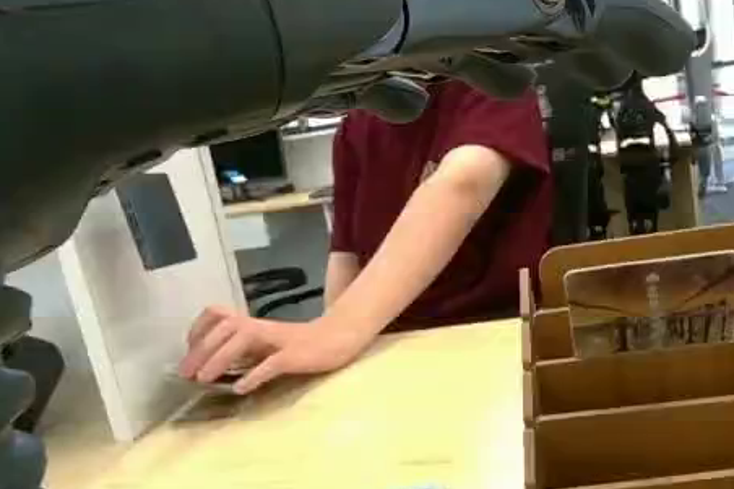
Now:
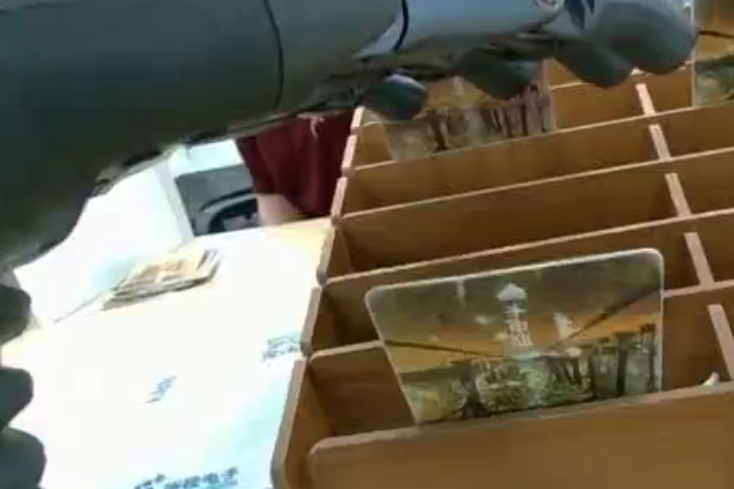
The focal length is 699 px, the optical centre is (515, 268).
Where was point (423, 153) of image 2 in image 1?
[605, 352]
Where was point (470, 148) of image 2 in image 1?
[651, 351]
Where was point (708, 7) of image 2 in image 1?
out of view
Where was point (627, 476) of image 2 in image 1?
out of view
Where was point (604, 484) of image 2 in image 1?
out of view
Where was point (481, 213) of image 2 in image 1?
[676, 425]
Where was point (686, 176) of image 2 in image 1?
out of view
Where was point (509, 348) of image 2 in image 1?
out of view
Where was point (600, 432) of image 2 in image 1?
out of view
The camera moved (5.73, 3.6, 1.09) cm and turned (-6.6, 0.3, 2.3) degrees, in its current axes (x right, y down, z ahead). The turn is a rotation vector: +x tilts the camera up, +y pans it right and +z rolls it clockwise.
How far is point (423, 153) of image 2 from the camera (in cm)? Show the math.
Match in image 1: (605, 352)
Lens distortion: small
With the camera's turn undone = (605, 352) rotated by (6.6, -0.3, -2.3) degrees = (602, 268)
Disparity in x = 602 - 423 = 179 px
Pixels from centre = 602 - 515 = 87 px
Depth = (focal length * move right - pixels from centre * move ahead) / disparity = (699 * 5.73 - 87 * 1.09) / 179 = (4005.27 - 94.83) / 179 = 3910.44 / 179 = 21.8 cm
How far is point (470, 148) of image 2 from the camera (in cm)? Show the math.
Match in image 1: (651, 351)
Lens distortion: small
With the camera's turn undone = (651, 351) rotated by (6.6, -0.3, -2.3) degrees = (648, 265)
Disparity in x = 648 - 470 = 178 px
Pixels from centre = 648 - 515 = 133 px
Depth = (focal length * move right - pixels from centre * move ahead) / disparity = (699 * 5.73 - 133 * 1.09) / 178 = (4005.27 - 144.97) / 178 = 3860.3 / 178 = 21.7 cm
